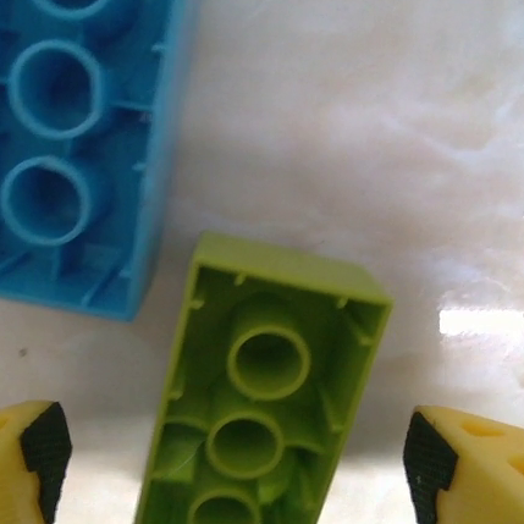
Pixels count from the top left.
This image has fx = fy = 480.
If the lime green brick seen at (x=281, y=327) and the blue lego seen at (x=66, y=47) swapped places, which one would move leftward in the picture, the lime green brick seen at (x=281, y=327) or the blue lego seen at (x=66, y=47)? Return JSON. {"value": "the lime green brick"}
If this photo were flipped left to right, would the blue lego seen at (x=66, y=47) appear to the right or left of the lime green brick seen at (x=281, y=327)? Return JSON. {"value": "right"}
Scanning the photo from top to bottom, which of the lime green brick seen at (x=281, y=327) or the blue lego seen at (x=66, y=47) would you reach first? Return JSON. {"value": "the blue lego"}
